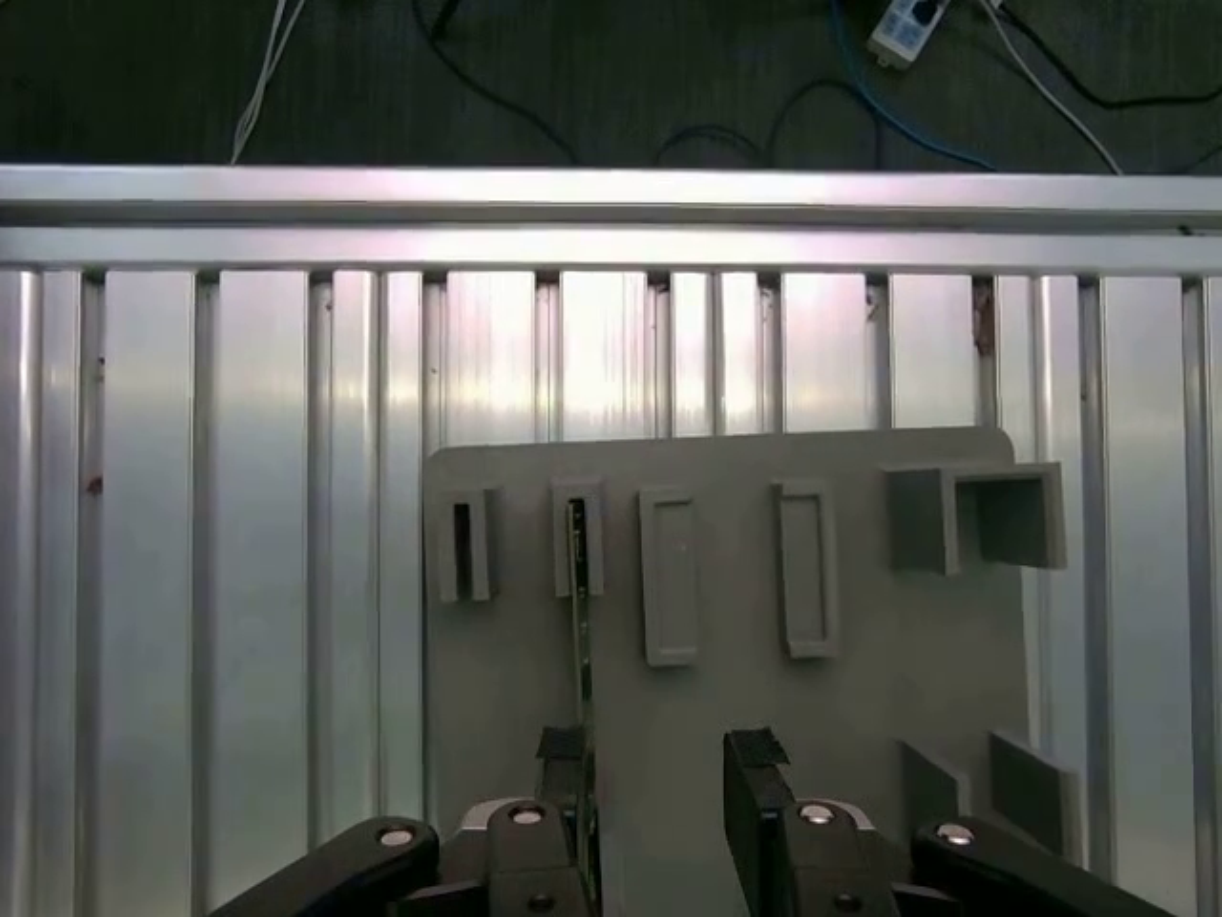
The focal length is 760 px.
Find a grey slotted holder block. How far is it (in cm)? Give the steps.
Location: (927, 669)
Edge pixels: (427, 687), (1024, 665)
Apparent size = sqrt((1024 - 427)^2 + (687 - 665)^2) = 597 px
True size: about 20.8 cm
Depth = focal length * true size / apparent size = 760 * 20.8 / 597 = 26.5 cm
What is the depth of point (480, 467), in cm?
25.9
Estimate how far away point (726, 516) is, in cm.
25.9
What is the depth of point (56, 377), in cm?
26.3
